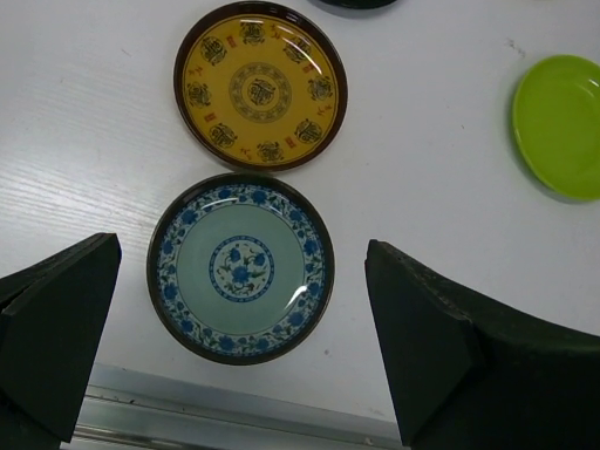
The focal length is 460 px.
How far do the arm's fingertips sit from the round mustard patterned plate at (x=260, y=84)? In centimeters, please. Roughly is fine.
28 cm
